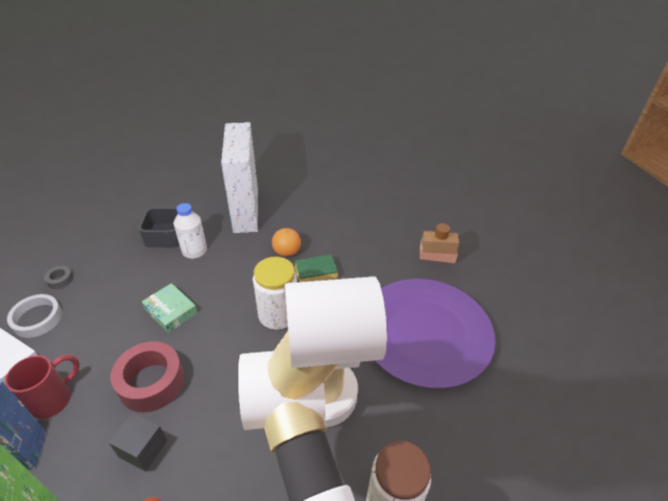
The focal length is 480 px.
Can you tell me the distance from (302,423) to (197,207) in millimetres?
818

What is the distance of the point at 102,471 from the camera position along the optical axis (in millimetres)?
770

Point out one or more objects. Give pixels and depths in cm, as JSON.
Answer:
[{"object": "bin", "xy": [159, 222], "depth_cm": 119.9}, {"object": "block", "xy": [438, 244], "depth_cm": 108.9}, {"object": "bottle", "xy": [190, 232], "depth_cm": 106.5}]

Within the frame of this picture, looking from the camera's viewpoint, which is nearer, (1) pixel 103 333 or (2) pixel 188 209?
(1) pixel 103 333

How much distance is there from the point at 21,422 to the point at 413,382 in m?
0.64

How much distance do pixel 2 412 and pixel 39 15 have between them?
2.24 m

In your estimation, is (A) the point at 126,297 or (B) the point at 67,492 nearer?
(B) the point at 67,492

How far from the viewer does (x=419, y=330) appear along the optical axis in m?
0.98

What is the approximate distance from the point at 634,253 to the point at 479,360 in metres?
0.55

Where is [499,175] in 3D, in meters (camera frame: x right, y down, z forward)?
(0.476, -0.215, 1.382)

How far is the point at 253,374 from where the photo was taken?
23.16 inches

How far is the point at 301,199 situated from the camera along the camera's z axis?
128.4 centimetres

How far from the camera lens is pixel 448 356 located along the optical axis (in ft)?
3.06

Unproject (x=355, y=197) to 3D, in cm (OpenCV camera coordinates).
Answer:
(5.8, -14.2, 129.5)

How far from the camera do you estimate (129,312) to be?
1001 mm

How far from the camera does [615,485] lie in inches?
30.26

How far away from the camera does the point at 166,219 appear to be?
119.3cm
